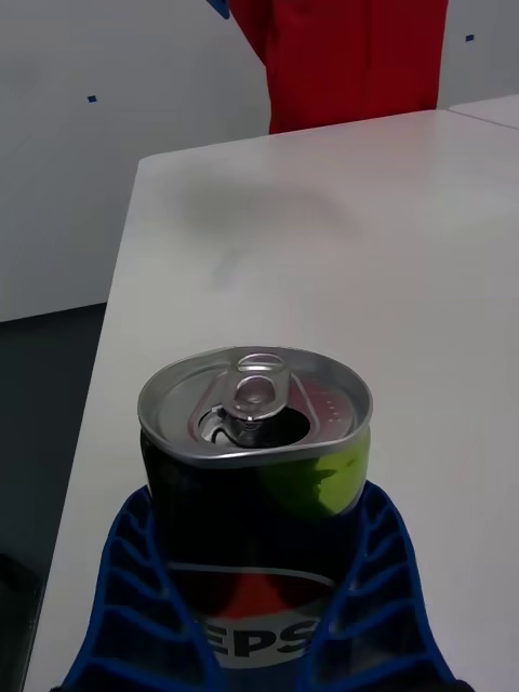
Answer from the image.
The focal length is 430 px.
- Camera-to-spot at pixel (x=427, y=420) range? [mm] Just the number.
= 219
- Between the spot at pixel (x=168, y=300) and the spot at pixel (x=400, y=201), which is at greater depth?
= spot at pixel (x=400, y=201)
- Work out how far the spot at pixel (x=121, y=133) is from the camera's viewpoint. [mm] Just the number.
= 1474
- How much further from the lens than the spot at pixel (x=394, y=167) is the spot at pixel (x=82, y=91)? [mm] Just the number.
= 825
